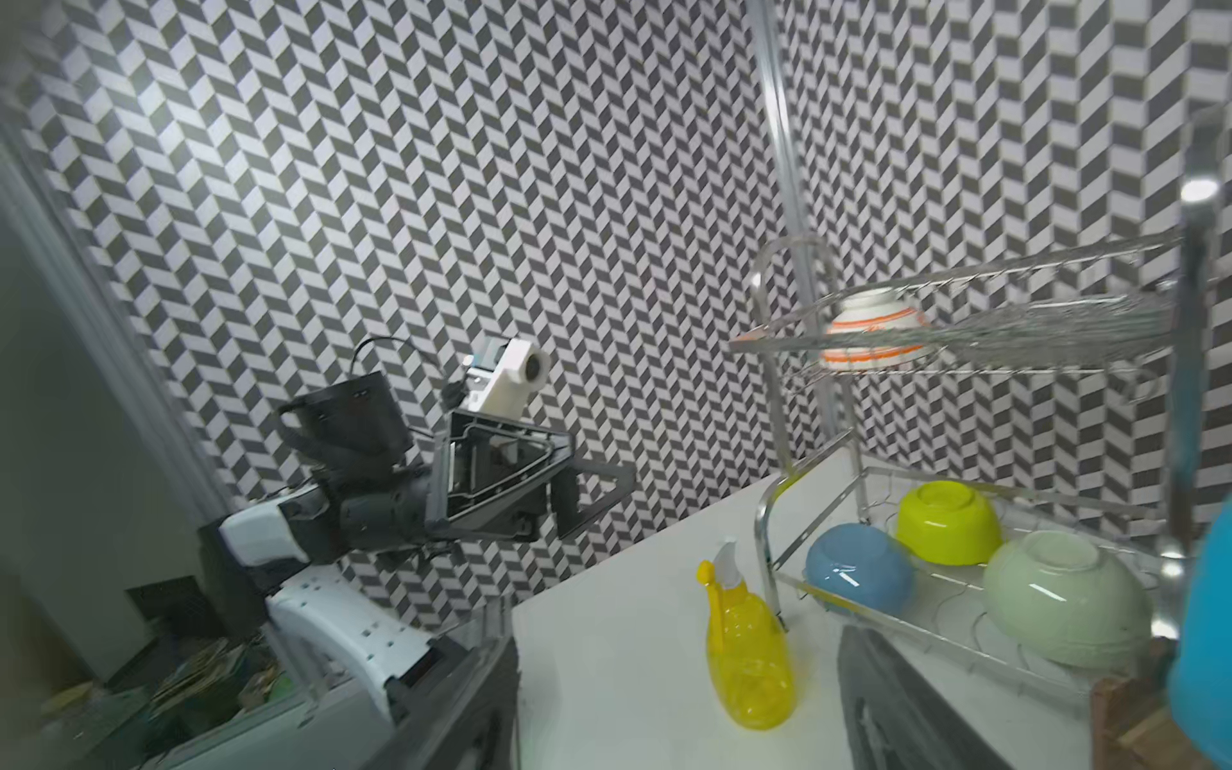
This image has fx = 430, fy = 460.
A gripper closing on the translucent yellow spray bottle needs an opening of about 75 mm.
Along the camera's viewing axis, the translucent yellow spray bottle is 399 mm out.
